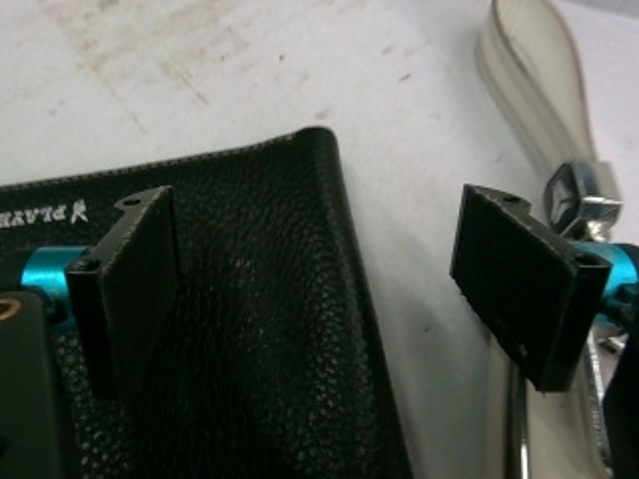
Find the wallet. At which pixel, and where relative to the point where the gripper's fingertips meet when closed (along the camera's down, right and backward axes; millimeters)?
(258, 330), offset (13, -12, 19)

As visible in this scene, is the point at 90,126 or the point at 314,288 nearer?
the point at 314,288

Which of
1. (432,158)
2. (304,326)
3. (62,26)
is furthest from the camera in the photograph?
(62,26)

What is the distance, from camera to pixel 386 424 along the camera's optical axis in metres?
0.088

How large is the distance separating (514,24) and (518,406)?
0.113 metres

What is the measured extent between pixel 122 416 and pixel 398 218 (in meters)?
0.084

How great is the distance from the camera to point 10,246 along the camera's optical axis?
10.3 centimetres

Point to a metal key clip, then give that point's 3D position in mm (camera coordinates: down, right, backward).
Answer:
(582, 200), at (-9, 63, -109)

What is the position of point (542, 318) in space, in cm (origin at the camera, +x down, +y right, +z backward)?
(1.3, 3.7, -7.5)

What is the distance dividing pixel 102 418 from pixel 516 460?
0.275 ft

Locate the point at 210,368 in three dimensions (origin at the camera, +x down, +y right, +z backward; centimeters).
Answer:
(2.7, -2.3, -9.1)

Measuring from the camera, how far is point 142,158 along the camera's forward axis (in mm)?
132

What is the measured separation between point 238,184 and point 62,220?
0.047 metres

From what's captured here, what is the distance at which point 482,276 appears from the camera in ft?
0.299

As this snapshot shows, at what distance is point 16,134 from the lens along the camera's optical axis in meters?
0.138

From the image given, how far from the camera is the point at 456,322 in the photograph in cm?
11.0

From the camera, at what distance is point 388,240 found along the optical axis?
0.394 ft

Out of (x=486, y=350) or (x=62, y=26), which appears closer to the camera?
(x=486, y=350)

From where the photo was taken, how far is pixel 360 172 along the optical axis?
13.1cm
